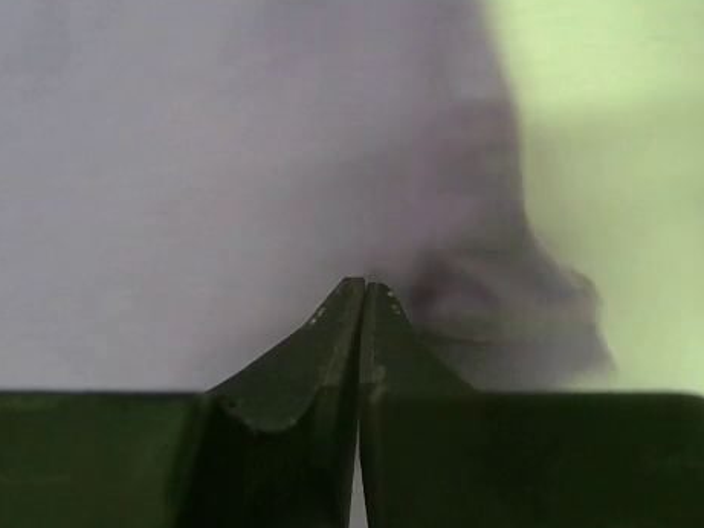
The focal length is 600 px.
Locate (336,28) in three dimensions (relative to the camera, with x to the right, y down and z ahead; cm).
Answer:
(-0.4, -5.9, 14.6)

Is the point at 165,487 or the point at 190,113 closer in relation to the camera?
the point at 165,487

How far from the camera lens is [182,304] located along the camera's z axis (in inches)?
6.74

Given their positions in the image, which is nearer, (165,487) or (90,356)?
(165,487)

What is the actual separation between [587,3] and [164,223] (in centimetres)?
12.3

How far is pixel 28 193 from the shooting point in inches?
6.51

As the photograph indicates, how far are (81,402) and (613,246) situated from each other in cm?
14.8

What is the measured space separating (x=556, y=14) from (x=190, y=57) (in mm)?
92

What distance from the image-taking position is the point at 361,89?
150 millimetres

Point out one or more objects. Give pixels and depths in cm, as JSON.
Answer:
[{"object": "fabric", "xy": [129, 87], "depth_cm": 15.5}]

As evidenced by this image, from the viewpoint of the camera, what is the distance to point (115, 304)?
0.173 metres

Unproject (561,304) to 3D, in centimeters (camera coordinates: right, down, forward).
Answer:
(5.8, 1.1, 16.2)

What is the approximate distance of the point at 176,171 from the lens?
0.526 ft

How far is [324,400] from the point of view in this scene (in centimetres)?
8.5

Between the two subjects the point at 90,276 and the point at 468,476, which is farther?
the point at 90,276

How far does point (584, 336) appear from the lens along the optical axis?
164mm

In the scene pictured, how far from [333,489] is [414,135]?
9.0cm

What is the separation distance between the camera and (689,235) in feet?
0.504
